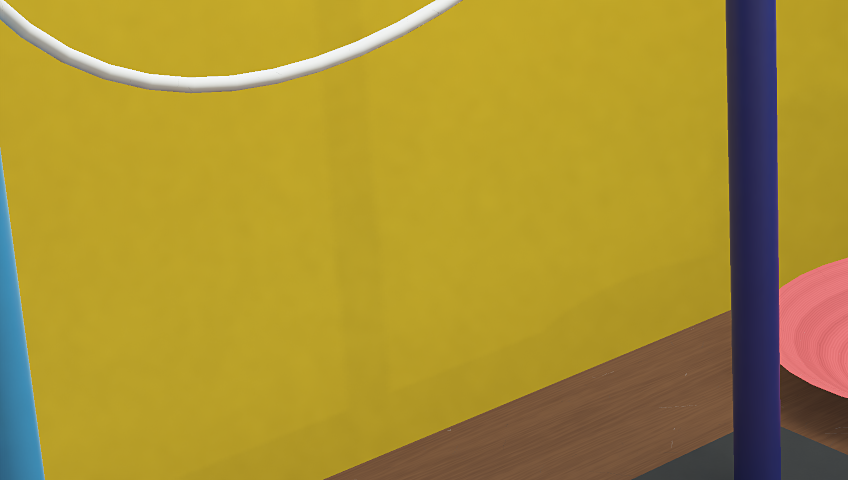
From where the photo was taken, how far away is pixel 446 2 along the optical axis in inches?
36.00

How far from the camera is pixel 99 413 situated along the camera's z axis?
130.5cm

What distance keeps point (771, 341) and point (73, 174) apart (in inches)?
14.81

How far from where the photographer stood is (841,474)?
1.116m

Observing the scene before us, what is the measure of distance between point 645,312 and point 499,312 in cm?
11.8

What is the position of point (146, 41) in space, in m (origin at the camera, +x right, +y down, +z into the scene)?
(-0.137, -0.098, 1.262)

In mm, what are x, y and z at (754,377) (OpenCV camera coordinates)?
(139, 58, 1073)

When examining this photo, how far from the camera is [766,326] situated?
3.492 feet

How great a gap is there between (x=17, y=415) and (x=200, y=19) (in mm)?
482

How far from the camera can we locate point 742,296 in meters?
1.061

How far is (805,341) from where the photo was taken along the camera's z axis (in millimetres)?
1247

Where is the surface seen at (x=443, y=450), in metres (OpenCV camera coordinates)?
(0.009, 0.098, 1.193)

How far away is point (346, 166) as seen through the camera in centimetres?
136.3

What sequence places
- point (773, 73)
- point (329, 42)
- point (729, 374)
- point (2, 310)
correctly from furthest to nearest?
point (329, 42), point (729, 374), point (773, 73), point (2, 310)

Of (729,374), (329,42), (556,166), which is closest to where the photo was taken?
(729,374)

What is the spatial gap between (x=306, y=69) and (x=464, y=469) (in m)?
0.341

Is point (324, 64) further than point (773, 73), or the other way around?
point (773, 73)

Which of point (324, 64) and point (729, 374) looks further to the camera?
point (729, 374)

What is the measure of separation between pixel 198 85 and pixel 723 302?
77.7 cm

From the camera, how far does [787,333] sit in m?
1.245

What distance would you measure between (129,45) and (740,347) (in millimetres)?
362

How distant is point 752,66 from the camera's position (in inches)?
40.16

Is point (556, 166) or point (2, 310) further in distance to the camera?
point (556, 166)
